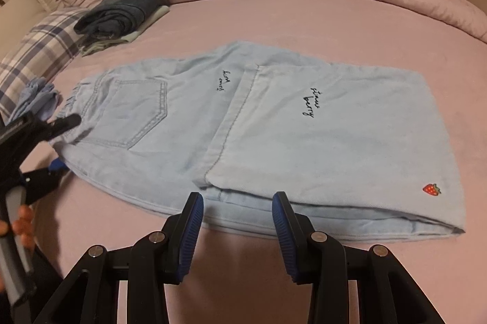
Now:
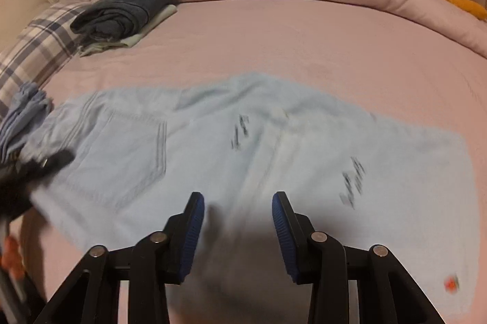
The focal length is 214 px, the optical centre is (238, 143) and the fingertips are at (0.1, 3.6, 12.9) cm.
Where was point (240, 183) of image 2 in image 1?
[224, 113]
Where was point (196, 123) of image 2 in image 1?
[190, 81]
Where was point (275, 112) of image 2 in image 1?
[249, 65]
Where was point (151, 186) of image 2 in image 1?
[156, 126]
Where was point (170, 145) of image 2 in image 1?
[170, 96]
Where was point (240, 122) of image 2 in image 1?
[223, 74]
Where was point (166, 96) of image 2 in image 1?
[166, 63]
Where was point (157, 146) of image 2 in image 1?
[160, 97]
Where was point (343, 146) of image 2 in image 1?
[304, 83]
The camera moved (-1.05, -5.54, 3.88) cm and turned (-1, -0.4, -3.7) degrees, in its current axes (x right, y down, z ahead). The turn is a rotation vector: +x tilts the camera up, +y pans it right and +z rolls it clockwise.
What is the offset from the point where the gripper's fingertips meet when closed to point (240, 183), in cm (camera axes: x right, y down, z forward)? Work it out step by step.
In image 1: (224, 113)
Lens distortion: small
Without the rotation = (224, 113) rotated by (1, 0.4, 3.7) degrees = (228, 108)
Parallax in y = 108 - 183 = -75 px
Pixels from centre = 108 - 143 = -35 px
Depth = (focal length * move down - pixels from centre * move ahead) / parallax = (214 * (-5.54) - (-35) * 3.88) / (-75) = (-1185.56 - (-135.8)) / (-75) = -1049.76 / (-75) = 14.0 cm
Right of the camera = (x - centre x) * depth / focal length = (240 - 238) * 14.0 / 214 = 0.1 cm
Down from the camera = (y - centre y) * depth / focal length = (183 - 143) * 14.0 / 214 = 2.6 cm
Offset = (right, down, depth) - fingertips = (0.1, 2.6, 14.0) - (0.1, 3.6, 12.9) = (0.0, -1.0, 1.1) cm
If I closed now, would that point be between the fingertips? maybe
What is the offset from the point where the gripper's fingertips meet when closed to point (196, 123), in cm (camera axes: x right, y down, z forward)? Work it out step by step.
In image 1: (190, 81)
Lens distortion: too large to triangulate
Depth ~ 17.3 cm
Right of the camera = (x - centre x) * depth / focal length = (196 - 238) * 17.3 / 214 = -3.4 cm
Down from the camera = (y - centre y) * depth / focal length = (123 - 143) * 17.3 / 214 = -1.6 cm
Offset = (right, down, depth) - fingertips = (-3.4, -1.6, 17.3) - (0.1, 3.6, 12.9) = (-3.5, -5.2, 4.4) cm
If I closed now, would that point be between the fingertips? no
